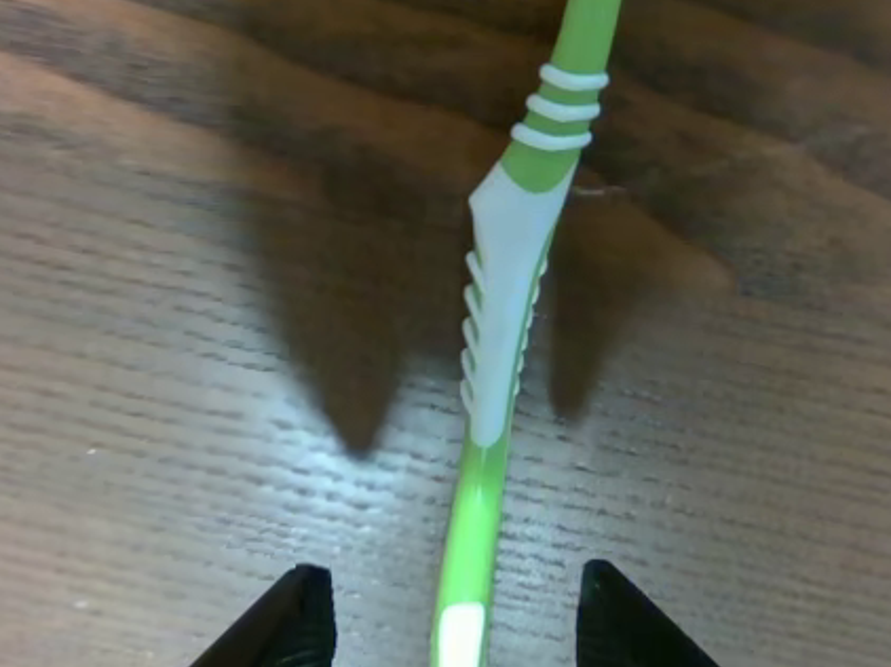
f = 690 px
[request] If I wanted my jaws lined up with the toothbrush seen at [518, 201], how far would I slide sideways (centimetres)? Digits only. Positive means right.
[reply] +1.1
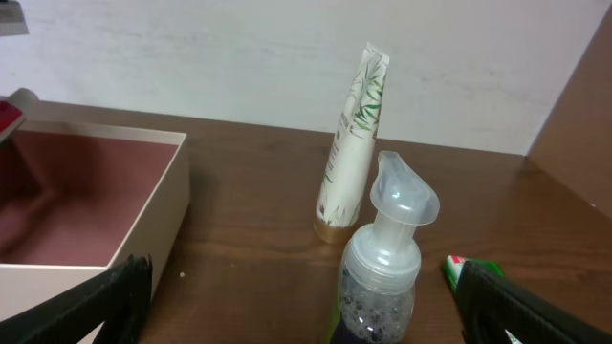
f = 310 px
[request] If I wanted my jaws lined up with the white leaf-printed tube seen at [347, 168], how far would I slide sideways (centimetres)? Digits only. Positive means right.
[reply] +4.2
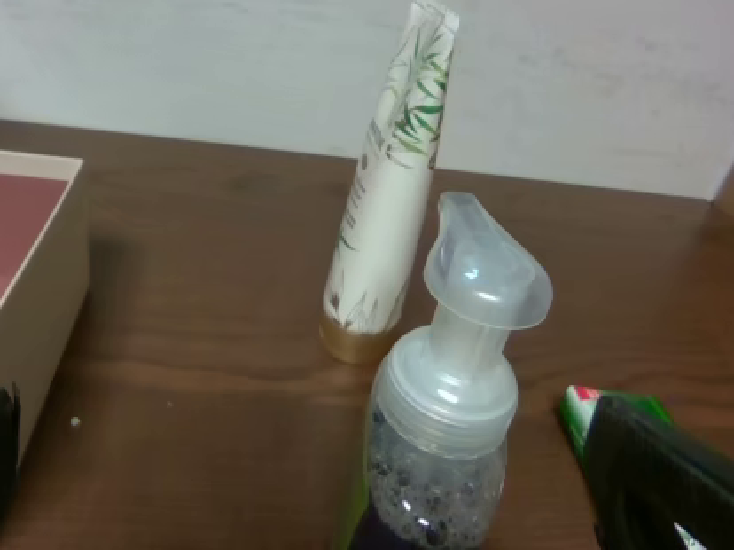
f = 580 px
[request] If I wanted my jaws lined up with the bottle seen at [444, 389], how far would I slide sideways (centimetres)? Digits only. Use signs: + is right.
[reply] +4.1
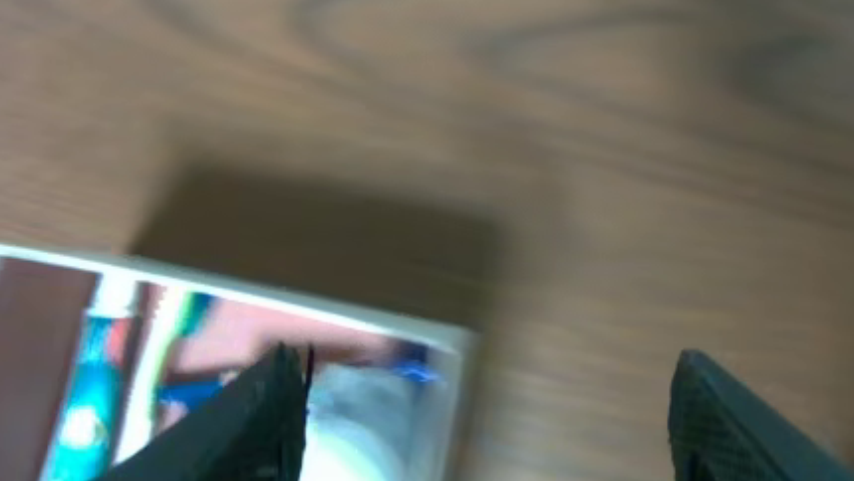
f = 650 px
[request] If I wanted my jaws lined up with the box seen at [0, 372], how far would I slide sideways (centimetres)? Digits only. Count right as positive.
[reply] -20.5
